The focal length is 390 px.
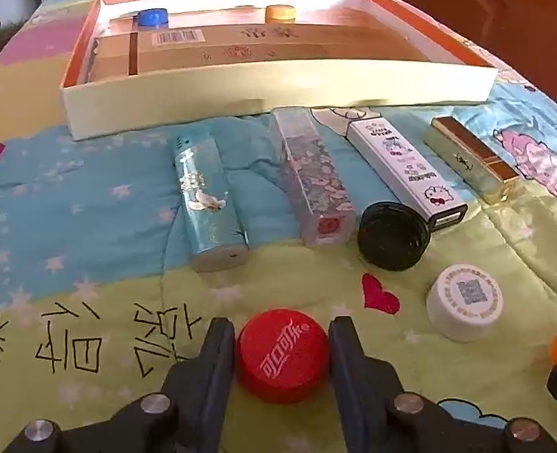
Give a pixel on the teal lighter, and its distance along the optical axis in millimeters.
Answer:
(210,202), 159 millimeters

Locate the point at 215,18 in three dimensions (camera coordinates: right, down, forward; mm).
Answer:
(-61, -201, 339)

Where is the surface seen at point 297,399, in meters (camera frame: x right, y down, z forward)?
(0.006, 0.053, 0.112)

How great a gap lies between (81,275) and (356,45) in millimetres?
284

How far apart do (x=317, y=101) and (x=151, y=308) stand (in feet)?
0.524

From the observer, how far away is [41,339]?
0.382ft

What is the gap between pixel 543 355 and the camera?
5.08 inches

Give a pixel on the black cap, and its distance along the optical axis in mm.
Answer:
(394, 235), 154 mm

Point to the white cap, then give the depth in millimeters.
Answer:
(465, 302), 132 millimeters

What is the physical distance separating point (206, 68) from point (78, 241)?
11.1cm

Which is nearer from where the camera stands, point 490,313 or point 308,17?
point 490,313

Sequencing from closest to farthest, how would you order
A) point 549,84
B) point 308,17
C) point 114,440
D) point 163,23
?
point 114,440 < point 163,23 < point 308,17 < point 549,84

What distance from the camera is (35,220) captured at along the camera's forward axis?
0.501 ft

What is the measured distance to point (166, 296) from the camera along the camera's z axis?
13.7 cm

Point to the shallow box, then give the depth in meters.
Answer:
(274, 94), 0.218 meters

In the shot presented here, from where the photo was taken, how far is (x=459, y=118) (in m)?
0.243

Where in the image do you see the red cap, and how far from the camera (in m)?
(281, 355), 0.112 m

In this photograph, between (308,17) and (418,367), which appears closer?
(418,367)

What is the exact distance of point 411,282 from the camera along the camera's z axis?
0.152 metres

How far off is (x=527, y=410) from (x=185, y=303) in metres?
0.135

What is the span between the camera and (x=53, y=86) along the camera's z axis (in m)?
0.238

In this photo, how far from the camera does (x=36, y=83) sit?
0.789ft

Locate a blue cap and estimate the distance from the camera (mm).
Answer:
(152, 18), 315 mm
